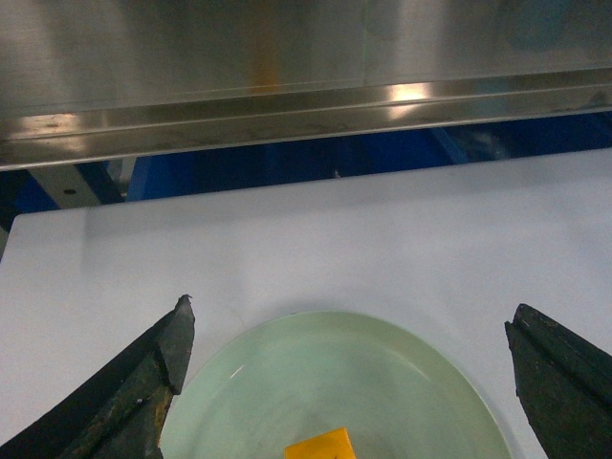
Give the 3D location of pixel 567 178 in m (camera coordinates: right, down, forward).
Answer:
(0.212, -0.051, 0.323)

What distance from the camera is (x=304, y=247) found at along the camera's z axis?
272mm

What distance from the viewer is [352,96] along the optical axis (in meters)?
0.22

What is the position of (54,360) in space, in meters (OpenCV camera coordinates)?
(-0.151, 0.071, 0.225)

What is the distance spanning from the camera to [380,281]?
0.26m

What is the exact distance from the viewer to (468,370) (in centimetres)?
23.0

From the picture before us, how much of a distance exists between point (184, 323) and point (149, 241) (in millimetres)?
193

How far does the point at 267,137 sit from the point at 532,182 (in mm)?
229

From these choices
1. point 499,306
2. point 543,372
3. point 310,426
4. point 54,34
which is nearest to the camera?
point 543,372

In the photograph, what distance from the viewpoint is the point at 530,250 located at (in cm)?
28.0

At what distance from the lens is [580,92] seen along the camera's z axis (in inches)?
9.56

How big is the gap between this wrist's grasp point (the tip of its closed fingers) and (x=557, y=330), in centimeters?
4.9

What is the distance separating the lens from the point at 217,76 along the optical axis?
18.8 centimetres

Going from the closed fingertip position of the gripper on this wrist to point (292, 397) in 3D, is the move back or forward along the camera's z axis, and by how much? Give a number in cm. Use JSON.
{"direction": "forward", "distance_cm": 11.4}

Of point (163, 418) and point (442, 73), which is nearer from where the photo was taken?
point (163, 418)

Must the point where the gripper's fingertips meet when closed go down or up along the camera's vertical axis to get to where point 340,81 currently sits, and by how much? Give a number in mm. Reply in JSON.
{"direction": "up", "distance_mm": 105}

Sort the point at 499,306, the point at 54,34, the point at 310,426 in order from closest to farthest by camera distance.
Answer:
the point at 54,34 → the point at 310,426 → the point at 499,306

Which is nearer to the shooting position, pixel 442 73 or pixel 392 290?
pixel 442 73

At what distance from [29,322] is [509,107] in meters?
0.32

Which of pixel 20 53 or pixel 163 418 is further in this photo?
pixel 20 53

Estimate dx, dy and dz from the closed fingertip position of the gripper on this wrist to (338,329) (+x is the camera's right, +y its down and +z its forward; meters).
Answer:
(0.006, 0.031, 0.129)

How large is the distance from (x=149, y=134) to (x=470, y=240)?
0.22 m

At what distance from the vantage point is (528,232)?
0.29 m

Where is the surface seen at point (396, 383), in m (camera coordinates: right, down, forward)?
(0.046, 0.082, 0.219)

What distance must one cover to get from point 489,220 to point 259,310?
0.603 feet

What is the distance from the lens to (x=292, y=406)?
0.695 ft

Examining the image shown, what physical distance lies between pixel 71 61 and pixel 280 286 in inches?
6.41
